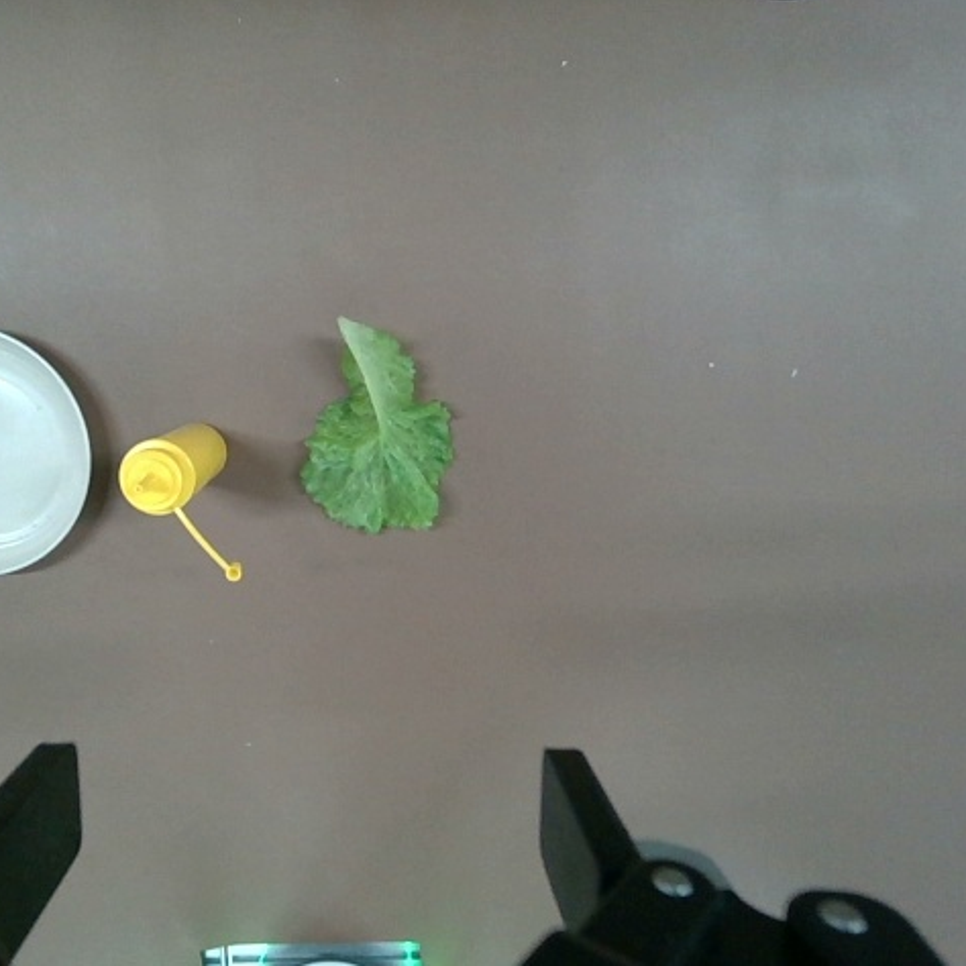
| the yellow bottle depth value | 0.483 meters |
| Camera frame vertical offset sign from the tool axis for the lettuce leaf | up |
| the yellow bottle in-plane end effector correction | left 0.107 meters, up 0.028 meters |
